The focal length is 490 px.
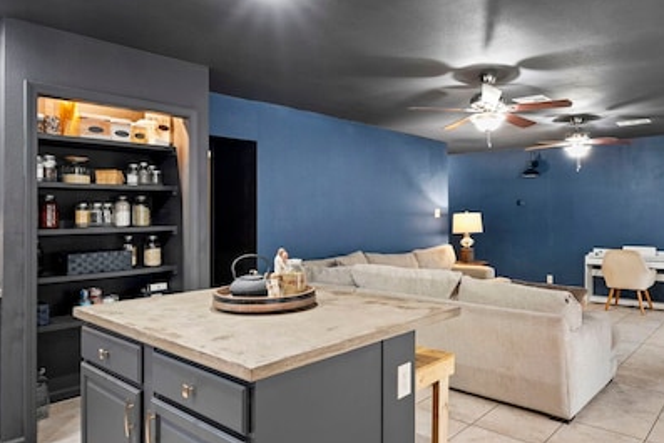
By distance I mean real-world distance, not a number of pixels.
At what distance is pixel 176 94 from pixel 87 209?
3.43 ft

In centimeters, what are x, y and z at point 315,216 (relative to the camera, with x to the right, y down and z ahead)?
(-16, -6, 561)

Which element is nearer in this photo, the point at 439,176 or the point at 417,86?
the point at 417,86

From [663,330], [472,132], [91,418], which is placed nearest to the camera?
[91,418]

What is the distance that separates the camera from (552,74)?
3689 mm

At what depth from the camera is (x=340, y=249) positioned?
5.91 m

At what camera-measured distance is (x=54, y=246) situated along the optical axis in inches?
151

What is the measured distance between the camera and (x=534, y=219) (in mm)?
7828

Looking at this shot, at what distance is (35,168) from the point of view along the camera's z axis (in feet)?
10.3

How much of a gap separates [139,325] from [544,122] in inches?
199

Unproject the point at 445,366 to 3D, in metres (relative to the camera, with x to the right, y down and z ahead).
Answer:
(0.58, 0.74, 2.42)

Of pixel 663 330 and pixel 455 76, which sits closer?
pixel 455 76

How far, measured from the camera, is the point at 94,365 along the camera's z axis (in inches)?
88.4

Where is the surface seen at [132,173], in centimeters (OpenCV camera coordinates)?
(-148, -37, 391)

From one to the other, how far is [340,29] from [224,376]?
2.22m

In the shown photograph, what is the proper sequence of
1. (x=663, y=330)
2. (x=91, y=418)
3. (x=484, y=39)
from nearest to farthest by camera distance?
(x=91, y=418)
(x=484, y=39)
(x=663, y=330)

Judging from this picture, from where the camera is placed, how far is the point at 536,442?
2817 mm

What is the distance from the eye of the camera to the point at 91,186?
3.57 metres

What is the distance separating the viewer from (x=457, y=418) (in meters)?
3.20

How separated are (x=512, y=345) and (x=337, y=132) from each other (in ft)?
11.2

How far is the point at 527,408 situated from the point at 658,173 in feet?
16.4

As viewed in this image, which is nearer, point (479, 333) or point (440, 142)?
point (479, 333)

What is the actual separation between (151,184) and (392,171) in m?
3.50
